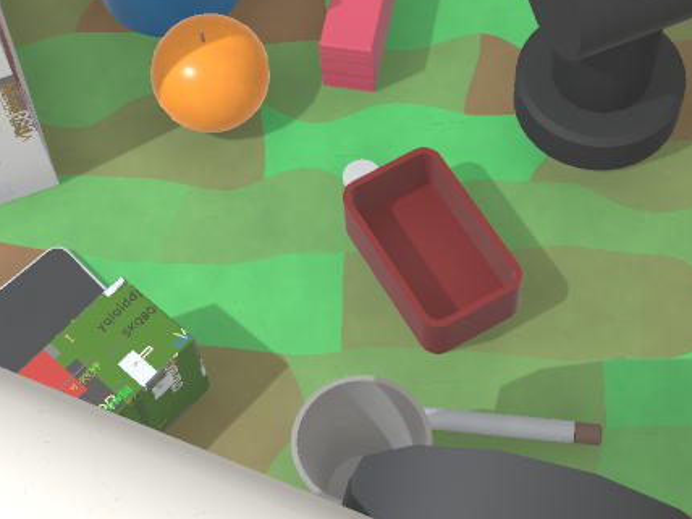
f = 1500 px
| viewer distance to the block at x=358, y=16 | 92.8 cm |
| more distant of the marker at x=514, y=426 / the spot at x=472, y=31 | the spot at x=472, y=31 |
| Euclidean the block at x=358, y=16–the marker at x=514, y=426 | 27.3 cm |
| nearer of the spot at x=29, y=54 and the spot at x=143, y=308 | the spot at x=143, y=308 |
